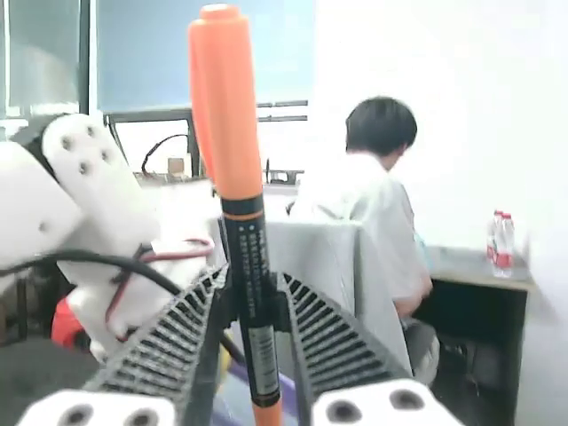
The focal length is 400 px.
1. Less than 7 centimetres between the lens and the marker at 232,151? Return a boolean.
False
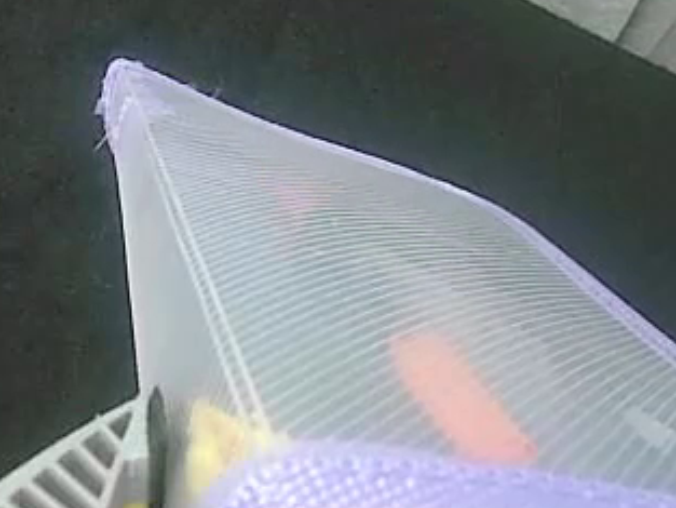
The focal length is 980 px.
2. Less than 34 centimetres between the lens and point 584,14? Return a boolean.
False
